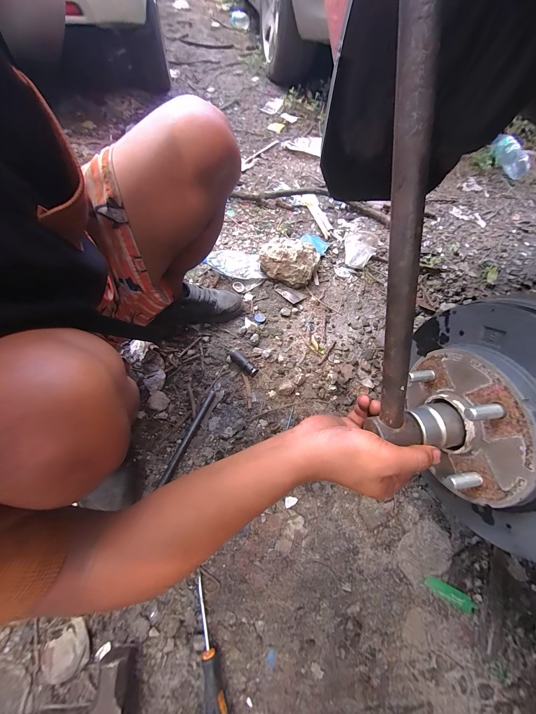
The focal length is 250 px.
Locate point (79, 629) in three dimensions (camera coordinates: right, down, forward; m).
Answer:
(-0.294, 0.426, 0.398)

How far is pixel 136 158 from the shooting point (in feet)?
1.02

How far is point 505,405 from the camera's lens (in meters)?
0.20

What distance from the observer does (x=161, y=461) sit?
52.3cm

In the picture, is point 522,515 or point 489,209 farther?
point 489,209

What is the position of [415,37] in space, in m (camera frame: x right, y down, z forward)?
(0.075, -0.162, 0.129)

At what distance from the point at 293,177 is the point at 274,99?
2.328 feet

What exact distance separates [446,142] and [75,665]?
891mm

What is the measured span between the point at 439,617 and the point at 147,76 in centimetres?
257.5

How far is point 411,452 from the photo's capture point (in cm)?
21.4

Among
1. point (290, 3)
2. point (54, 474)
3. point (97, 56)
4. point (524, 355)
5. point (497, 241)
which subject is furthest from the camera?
point (97, 56)

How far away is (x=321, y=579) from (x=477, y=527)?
0.993 ft

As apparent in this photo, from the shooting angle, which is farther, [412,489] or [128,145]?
[412,489]

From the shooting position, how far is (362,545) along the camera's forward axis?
1.498 feet

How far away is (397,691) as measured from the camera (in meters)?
0.37

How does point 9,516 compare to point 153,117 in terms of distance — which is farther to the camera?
point 153,117

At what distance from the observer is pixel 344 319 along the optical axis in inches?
28.77

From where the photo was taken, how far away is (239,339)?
680 mm

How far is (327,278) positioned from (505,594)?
0.77 metres

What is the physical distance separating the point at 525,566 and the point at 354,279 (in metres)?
0.72

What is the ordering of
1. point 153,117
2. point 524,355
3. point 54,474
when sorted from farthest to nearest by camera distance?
point 153,117
point 524,355
point 54,474

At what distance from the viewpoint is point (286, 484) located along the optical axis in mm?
226

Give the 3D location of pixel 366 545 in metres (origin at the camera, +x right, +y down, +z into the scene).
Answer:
(0.176, 0.338, 0.457)
